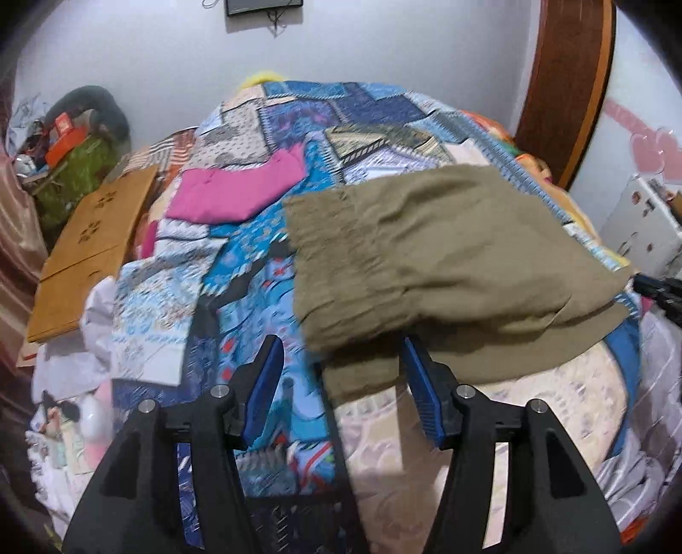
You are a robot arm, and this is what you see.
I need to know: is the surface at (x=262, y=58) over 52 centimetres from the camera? yes
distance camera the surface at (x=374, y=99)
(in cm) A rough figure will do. 62 centimetres
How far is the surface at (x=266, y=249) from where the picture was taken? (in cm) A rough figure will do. 27 centimetres
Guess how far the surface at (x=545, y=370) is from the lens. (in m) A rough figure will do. 0.11 metres
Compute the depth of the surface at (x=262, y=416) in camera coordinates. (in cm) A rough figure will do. 8 centimetres
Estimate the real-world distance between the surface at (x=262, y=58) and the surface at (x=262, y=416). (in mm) 1587 millimetres
